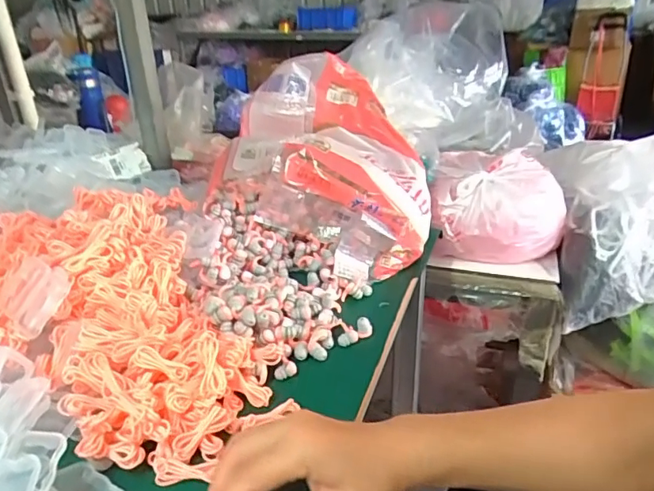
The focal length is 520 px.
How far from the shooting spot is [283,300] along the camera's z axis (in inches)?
20.72

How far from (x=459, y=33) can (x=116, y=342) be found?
0.900 meters

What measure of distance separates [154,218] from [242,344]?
24.2 centimetres

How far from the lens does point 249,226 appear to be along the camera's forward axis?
653 mm

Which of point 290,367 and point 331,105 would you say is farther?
point 331,105

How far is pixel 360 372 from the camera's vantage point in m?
0.496

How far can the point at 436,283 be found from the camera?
31.54 inches

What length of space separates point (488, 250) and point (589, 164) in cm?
26.1

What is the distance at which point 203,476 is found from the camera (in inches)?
14.25

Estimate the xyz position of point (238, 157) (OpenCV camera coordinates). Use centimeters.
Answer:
(-11.5, -11.4, 67.3)

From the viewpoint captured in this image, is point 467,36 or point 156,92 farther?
point 467,36

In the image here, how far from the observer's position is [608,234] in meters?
0.782

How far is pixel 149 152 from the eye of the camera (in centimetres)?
85.4

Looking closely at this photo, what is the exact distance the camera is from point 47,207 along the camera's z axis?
741 mm

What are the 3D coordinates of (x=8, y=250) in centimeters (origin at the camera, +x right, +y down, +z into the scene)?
(-35.3, 0.6, 57.1)

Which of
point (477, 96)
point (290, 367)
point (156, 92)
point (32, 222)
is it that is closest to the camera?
point (290, 367)

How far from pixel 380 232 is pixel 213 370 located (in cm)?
24.8

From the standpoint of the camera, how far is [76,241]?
0.550 metres

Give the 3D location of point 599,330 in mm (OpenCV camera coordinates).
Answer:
(429, 134, 811)

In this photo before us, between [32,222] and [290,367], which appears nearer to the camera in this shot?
[290,367]

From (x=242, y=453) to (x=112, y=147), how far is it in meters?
0.717

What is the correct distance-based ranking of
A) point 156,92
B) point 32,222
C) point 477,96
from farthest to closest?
1. point 477,96
2. point 156,92
3. point 32,222

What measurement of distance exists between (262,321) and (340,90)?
39.1cm
